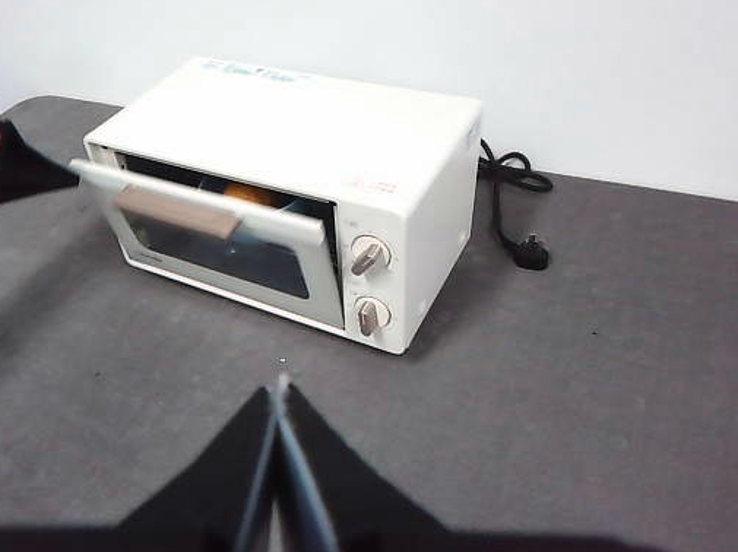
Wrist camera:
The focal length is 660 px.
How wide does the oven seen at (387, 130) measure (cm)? 26.4 cm
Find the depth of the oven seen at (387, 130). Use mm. 632 mm
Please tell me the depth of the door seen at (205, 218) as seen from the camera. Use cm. 62.3 cm
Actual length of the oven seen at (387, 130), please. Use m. 0.413 m
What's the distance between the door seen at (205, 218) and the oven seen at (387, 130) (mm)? 194 mm
